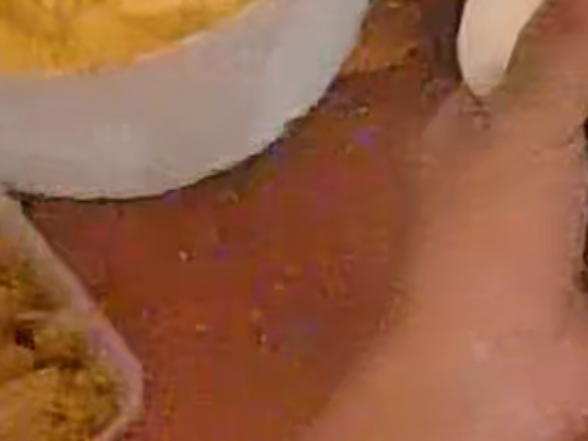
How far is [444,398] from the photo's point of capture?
0.328 meters

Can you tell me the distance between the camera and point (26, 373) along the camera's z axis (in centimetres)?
59.4

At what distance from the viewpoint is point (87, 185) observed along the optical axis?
0.597 m

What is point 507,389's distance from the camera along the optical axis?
0.321 meters

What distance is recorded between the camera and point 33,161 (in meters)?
0.599

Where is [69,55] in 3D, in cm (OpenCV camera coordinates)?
(-9.8, -7.3, 60.1)

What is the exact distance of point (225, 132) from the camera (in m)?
0.614

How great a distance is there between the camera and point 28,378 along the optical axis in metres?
0.593

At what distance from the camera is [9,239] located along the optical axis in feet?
1.962

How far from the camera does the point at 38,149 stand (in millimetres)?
599
